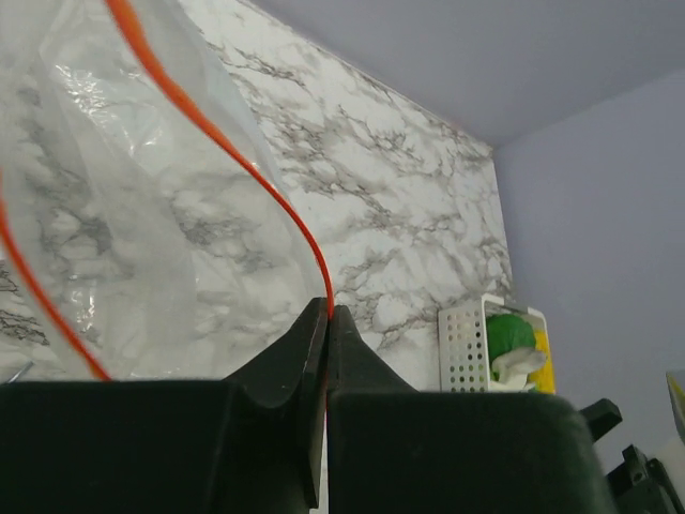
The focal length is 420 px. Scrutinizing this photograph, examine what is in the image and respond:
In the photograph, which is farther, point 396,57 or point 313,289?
point 396,57

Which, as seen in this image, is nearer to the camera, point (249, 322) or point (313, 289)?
point (249, 322)

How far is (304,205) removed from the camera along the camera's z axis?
51.1 centimetres

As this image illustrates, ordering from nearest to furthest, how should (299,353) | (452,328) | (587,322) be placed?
(299,353) → (452,328) → (587,322)

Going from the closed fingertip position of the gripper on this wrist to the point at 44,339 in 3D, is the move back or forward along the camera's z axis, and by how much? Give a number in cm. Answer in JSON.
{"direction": "forward", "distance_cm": 15.5}

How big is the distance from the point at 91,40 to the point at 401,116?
0.47 meters

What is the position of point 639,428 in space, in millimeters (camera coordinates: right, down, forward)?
(497, 282, 701)

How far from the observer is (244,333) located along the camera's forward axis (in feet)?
1.37

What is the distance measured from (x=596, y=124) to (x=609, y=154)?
6.8 cm

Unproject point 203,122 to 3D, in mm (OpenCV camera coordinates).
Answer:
(-149, -147, 439)

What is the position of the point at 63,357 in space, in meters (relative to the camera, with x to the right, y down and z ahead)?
(-0.211, 0.071, 0.310)

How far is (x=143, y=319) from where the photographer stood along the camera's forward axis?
355 millimetres

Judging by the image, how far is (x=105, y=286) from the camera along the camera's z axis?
1.116ft

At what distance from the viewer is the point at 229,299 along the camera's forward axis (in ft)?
1.36

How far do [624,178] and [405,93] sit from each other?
429 mm

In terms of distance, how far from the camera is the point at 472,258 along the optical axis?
76.2 cm

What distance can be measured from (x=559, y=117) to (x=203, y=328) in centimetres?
80.1

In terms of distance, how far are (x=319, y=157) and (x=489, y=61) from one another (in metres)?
0.35

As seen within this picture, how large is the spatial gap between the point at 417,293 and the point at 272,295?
257mm

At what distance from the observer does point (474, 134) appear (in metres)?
0.88

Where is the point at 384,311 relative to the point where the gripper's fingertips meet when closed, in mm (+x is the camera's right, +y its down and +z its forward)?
(59, 47, 417)

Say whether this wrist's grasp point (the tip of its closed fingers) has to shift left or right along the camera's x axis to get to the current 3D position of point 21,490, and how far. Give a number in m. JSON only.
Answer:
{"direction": "left", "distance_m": 0.016}

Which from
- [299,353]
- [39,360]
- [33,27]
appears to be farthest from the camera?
[33,27]

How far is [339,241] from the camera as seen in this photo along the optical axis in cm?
53.8

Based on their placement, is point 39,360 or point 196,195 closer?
point 39,360

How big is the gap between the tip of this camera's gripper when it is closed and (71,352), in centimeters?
26.5

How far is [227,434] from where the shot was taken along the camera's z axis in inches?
1.49
